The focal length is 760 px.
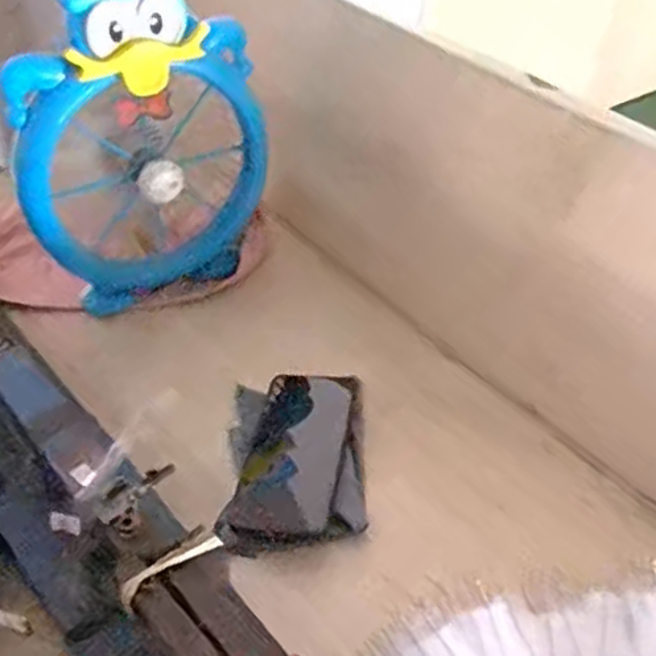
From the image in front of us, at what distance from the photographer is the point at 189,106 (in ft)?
2.233

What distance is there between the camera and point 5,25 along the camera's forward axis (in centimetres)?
134.7

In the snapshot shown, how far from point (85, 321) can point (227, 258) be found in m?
0.157

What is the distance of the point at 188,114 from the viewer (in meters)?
0.685

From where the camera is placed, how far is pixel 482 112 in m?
0.587

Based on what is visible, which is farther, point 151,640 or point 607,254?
point 607,254

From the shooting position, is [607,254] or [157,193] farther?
[157,193]

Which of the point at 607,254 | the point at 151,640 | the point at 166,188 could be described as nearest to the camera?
the point at 151,640

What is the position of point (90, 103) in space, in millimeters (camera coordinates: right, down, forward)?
(-192, -181, 609)

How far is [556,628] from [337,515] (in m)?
0.195

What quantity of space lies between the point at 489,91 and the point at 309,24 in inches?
10.22

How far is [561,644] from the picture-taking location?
0.428 metres

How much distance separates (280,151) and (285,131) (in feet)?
0.071

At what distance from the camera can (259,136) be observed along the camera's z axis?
2.368 ft

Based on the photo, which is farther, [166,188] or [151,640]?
[166,188]

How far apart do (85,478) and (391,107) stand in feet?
1.421

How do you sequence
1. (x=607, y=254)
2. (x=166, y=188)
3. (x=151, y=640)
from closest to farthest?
1. (x=151, y=640)
2. (x=607, y=254)
3. (x=166, y=188)

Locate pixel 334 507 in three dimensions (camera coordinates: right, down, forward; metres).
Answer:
(0.004, 0.137, 0.584)

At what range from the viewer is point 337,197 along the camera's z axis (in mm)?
759

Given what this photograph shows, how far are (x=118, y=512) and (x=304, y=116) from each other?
496 mm

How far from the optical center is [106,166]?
0.679 metres

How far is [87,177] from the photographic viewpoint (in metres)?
0.673

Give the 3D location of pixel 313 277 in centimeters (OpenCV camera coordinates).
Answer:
(-1.5, -5.0, 75.8)
